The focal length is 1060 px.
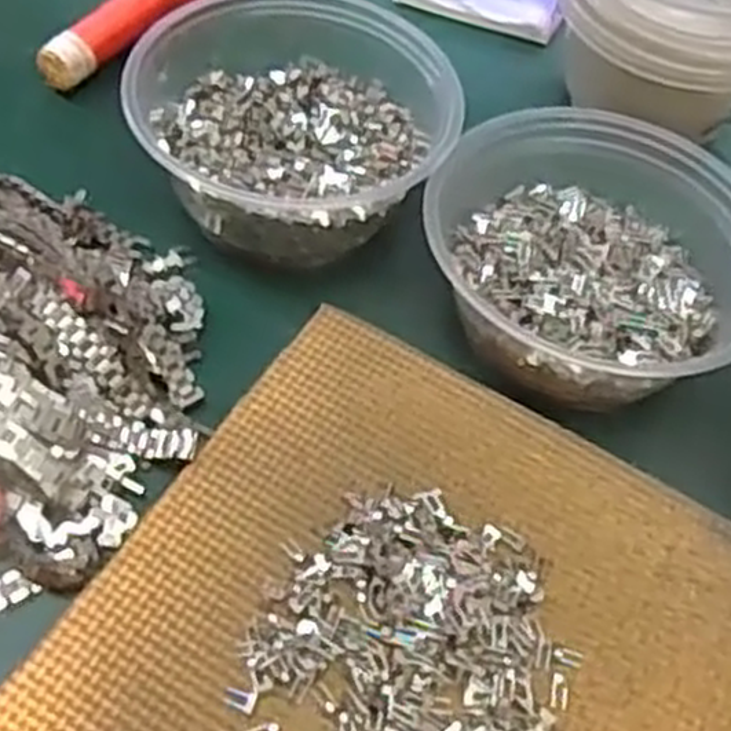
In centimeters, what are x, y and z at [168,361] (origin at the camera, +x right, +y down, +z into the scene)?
(-7.5, -0.2, 40.4)

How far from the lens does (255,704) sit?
1.090 ft

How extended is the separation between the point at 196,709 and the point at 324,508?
80 millimetres

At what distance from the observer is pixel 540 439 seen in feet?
1.330

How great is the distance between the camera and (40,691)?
1.079ft

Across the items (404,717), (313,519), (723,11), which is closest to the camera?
(404,717)

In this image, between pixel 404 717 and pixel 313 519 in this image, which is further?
pixel 313 519

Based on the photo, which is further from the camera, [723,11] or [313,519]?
[723,11]

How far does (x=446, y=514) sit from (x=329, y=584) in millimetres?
49

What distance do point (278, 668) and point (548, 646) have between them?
0.293ft

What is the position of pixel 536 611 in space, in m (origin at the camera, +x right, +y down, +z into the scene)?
(0.057, 0.082, 0.362)

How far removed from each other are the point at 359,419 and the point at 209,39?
7.45 inches

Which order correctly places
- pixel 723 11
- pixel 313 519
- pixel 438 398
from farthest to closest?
1. pixel 723 11
2. pixel 438 398
3. pixel 313 519

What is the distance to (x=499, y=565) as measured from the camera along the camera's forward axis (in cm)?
36.8

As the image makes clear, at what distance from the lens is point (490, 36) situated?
0.564m

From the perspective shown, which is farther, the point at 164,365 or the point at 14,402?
the point at 164,365

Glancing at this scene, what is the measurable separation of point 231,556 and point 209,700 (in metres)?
0.048

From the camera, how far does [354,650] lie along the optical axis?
0.344m

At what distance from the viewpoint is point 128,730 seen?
327 mm

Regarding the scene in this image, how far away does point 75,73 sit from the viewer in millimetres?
488

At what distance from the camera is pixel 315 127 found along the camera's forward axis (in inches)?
18.66

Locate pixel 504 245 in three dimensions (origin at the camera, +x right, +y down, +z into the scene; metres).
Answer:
(0.056, -0.048, 0.425)

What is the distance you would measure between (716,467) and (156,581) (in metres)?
0.215
